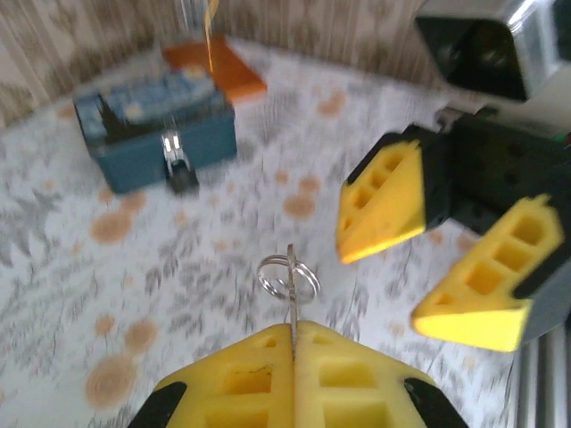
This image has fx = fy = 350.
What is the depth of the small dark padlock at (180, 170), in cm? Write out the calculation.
Physical span ≈ 7.2 cm
Edge pixels: (176, 133), (184, 193)
Span in the image = √((184 - 176)² + (193 - 133)²) = 61 px
Depth = focal length · physical span / span in the image = 350 · 7.2 / 61 = 41.3 cm
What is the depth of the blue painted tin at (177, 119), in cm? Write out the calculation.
Physical span ≈ 17.0 cm
Edge pixels: (88, 149), (229, 103)
Span in the image = √((229 - 88)² + (149 - 103)²) = 148 px
Depth = focal length · physical span / span in the image = 350 · 17.0 / 148 = 40.2 cm
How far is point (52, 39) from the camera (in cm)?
53.4
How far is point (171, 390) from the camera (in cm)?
6.2
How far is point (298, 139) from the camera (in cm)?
51.4
